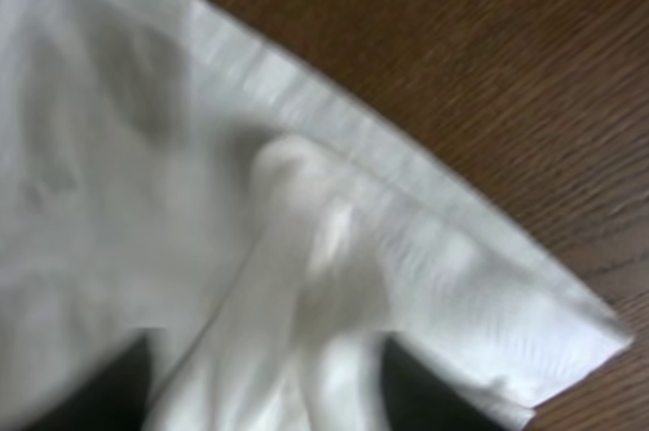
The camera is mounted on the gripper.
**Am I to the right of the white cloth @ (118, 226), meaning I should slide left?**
Yes

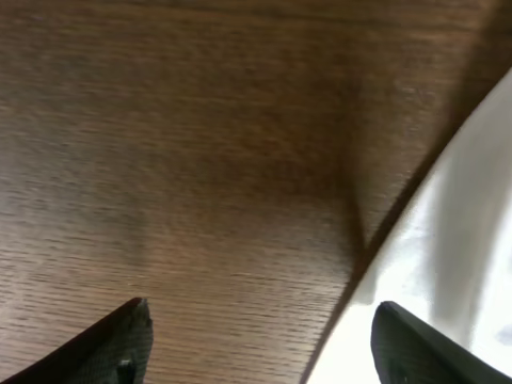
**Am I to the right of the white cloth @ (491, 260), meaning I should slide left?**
No

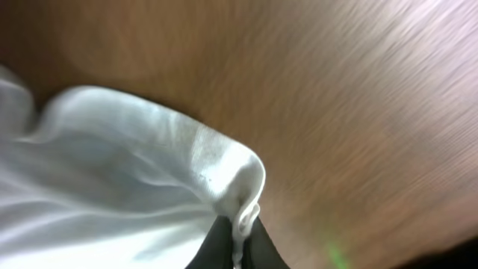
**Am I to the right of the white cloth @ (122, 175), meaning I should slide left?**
Yes

